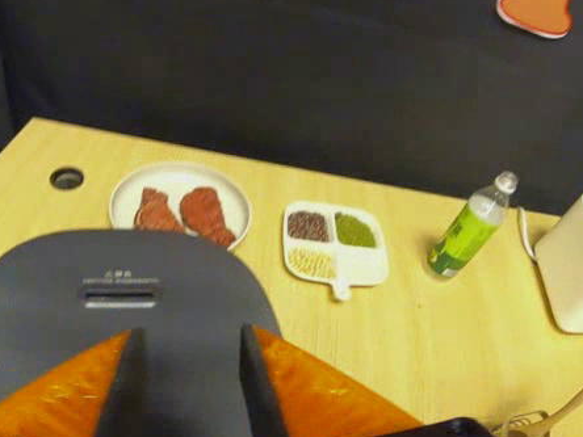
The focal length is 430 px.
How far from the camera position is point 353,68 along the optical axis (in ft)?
2.045

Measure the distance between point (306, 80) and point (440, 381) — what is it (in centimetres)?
54.1

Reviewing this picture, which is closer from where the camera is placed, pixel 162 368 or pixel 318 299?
pixel 162 368

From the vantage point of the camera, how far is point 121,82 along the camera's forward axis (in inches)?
26.25

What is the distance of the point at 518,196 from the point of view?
0.847 metres

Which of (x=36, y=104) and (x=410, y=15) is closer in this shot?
(x=410, y=15)

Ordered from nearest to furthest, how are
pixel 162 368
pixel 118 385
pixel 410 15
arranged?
pixel 118 385, pixel 162 368, pixel 410 15

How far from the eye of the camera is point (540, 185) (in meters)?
0.823

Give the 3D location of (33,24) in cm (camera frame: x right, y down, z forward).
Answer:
(-45.8, -40.0, 57.7)

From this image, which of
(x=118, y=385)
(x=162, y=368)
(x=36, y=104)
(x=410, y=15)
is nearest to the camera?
(x=118, y=385)

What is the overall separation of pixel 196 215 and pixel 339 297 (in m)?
0.237

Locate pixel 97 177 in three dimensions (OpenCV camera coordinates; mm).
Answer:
(-307, -69, 612)

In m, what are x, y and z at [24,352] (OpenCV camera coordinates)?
(-0.152, 0.100, 0.204)

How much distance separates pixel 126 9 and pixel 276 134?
0.358m

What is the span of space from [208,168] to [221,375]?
471 millimetres

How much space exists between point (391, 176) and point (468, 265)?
0.252m

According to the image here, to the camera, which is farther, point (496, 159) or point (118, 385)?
point (496, 159)

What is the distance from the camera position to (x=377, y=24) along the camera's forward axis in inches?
22.00

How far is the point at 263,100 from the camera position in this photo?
0.678 m

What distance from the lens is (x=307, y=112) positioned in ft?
2.275

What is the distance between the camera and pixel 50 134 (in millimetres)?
669

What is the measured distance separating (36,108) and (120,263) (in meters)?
0.699

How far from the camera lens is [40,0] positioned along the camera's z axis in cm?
53.7
